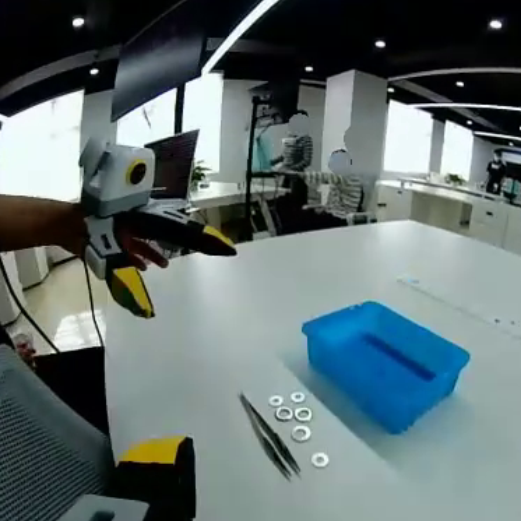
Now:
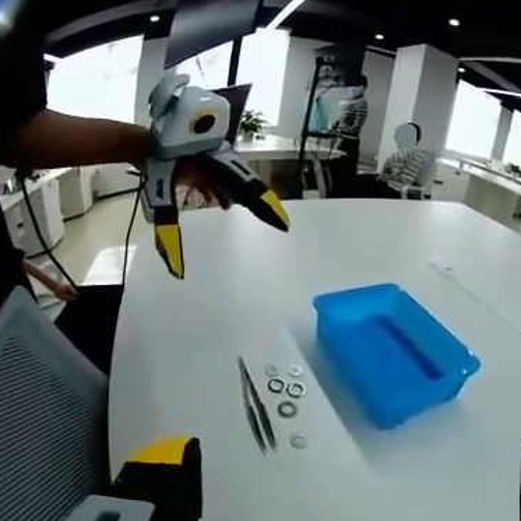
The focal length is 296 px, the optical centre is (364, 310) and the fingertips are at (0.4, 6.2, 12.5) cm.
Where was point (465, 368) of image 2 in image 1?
[456, 363]
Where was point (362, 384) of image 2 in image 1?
[365, 397]
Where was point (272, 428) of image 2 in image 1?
[290, 454]
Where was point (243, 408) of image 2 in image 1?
[257, 440]
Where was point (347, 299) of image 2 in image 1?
[332, 322]
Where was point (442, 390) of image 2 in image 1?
[439, 388]
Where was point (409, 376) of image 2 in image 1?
[406, 381]
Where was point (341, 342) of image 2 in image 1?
[334, 363]
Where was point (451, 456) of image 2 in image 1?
[464, 445]
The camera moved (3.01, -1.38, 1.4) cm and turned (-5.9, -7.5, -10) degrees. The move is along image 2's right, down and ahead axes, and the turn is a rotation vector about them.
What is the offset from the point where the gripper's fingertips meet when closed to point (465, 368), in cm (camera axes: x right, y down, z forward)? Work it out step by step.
Same point in image 1: (456, 363)
Lens distortion: small
Without the rotation = (456, 363) rotated by (5.9, 7.5, 10) degrees = (490, 353)
Disparity in x = 490 − 465 = 25 px
Pixels from centre = 490 − 364 = 126 px
Depth = (focal length × move right − pixels from centre × move ahead) / disparity = (296 × 3.01 − 126 × 1.4) / 25 = (890.96 − 176.4) / 25 = 714.56 / 25 = 28.6 cm
Right of the camera ≈ 10.4 cm
Down from the camera ≈ 5.9 cm
From the fingertips = (right, down, depth) − fingertips = (10.4, 5.9, 28.6) − (0.4, 6.2, 12.5) = (10.0, -0.3, 16.1) cm
Between the fingers? no
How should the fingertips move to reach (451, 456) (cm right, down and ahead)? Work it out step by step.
Same point in image 1: (464, 445)
Lens distortion: noticeable, but triangulation still works here
Without the rotation = (464, 445) rotated by (5.9, 7.5, 10) degrees = (481, 434)
Disparity in x = 481 − 451 = 30 px
Pixels from centre = 481 − 364 = 117 px
Depth = (focal length × move right − pixels from centre × move ahead) / disparity = (296 × 3.01 − 117 × 1.4) / 30 = (890.96 − 163.8) / 30 = 727.16 / 30 = 24.2 cm
Right of the camera ≈ 8.1 cm
Down from the camera ≈ 13.5 cm
From the fingertips = (right, down, depth) − fingertips = (8.1, 13.5, 24.2) − (0.4, 6.2, 12.5) = (7.7, 7.3, 11.7) cm
Between the fingers? no
